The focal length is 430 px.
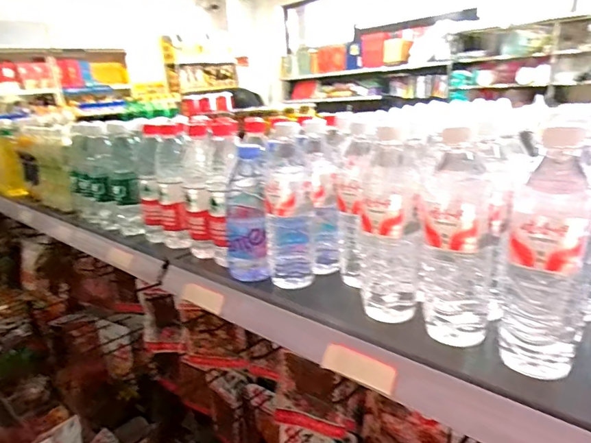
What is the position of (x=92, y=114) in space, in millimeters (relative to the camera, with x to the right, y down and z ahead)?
(-875, -459, 1866)

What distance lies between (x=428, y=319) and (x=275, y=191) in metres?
0.25

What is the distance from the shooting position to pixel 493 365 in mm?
426

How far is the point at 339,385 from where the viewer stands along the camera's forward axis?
76.5 centimetres

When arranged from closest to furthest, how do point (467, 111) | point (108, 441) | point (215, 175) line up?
point (215, 175), point (467, 111), point (108, 441)

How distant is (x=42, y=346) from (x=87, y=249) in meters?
1.33

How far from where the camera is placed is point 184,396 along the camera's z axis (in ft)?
3.88

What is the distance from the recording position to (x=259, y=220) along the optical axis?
65.0cm

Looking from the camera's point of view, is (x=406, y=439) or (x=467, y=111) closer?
(x=406, y=439)

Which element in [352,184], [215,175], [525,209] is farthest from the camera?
[215,175]

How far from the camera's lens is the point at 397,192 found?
455 mm

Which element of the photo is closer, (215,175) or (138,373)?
(215,175)

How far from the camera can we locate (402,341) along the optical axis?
1.700ft

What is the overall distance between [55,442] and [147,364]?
0.34m

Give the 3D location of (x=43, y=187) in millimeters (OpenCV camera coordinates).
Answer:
(-731, -98, 1258)

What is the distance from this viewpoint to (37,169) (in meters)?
1.20

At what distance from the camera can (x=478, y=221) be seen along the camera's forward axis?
40.9 cm

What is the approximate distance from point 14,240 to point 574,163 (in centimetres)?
229.0

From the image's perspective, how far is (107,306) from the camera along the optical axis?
55.36 inches

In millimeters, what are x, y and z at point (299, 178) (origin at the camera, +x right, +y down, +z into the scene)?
(5, -57, 578)

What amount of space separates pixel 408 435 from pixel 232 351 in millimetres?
456

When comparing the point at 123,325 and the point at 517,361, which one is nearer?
the point at 517,361

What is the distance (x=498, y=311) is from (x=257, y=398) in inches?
29.38
